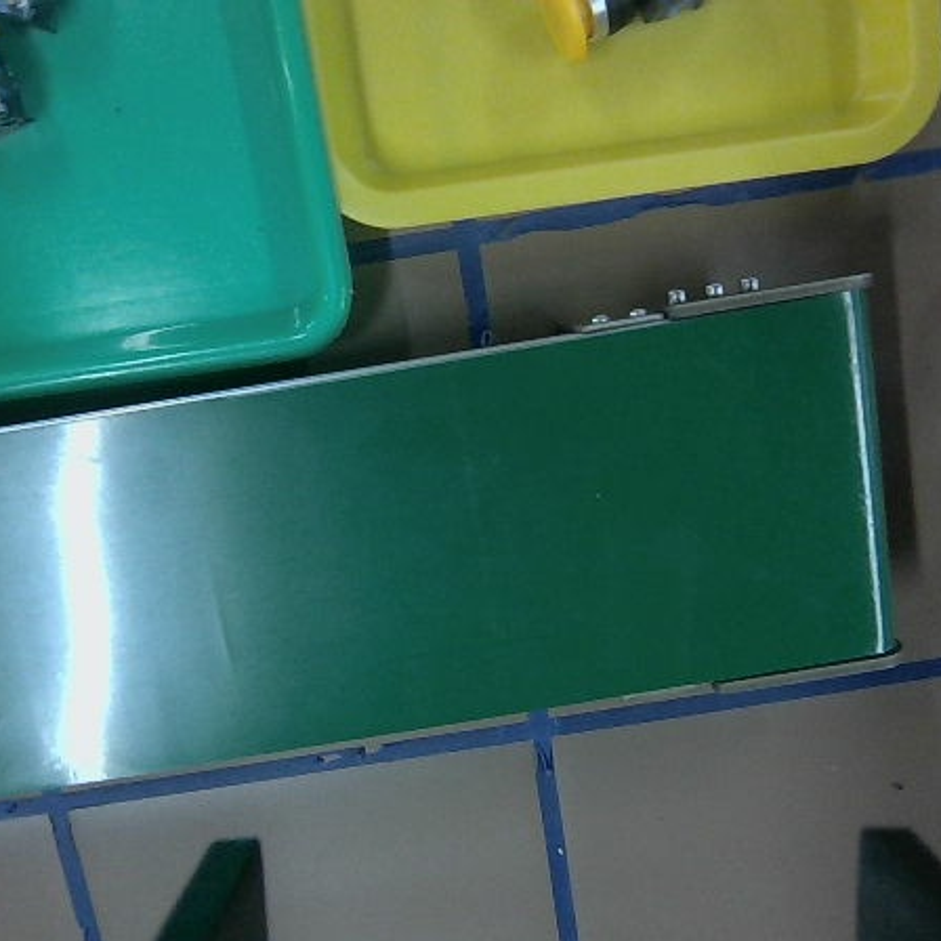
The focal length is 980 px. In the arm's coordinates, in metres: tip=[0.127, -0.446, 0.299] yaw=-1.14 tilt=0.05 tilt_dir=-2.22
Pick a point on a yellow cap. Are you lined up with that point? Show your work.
Yellow cap: at (566, 32)
Spot straight below the gripper: (501, 560)
Gap right in the picture ≈ 0.032 m
Gap up in the picture ≈ 0.208 m
Picture right, in the arm's axes = (cos(yaw), sin(yaw)) = (cos(-1.14), sin(-1.14)) = (0.418, -0.909)
Picture up, in the arm's axes = (-sin(yaw), cos(yaw)) = (0.909, 0.418)
Move = gap right · picture right + gap up · picture up = 0.032 · (0.418, -0.909) + 0.208 · (0.909, 0.418) = (0.202, 0.058) m
Target = tip + move = (0.127, -0.446) + (0.202, 0.058) = (0.329, -0.388) m
Distance to move = √(0.202² + 0.058²) = 0.210 m
Lined up (within 0.02 m)? 0.210 ≥ 0.02, so no
